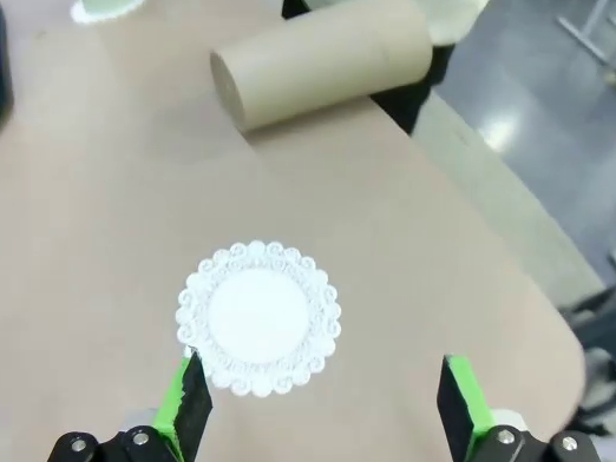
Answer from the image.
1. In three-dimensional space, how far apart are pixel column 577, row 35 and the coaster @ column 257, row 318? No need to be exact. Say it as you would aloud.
Three hundred twenty-one centimetres.
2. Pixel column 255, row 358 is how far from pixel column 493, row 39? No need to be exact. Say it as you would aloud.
Two hundred forty-nine centimetres.
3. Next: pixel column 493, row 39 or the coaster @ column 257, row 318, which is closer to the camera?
The coaster @ column 257, row 318.
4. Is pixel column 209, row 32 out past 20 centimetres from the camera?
Yes.
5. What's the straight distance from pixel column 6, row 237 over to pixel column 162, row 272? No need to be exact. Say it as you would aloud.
Thirteen centimetres.
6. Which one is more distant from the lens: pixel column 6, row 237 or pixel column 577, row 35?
Pixel column 577, row 35.
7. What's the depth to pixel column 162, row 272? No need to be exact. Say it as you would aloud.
Twenty-six centimetres.
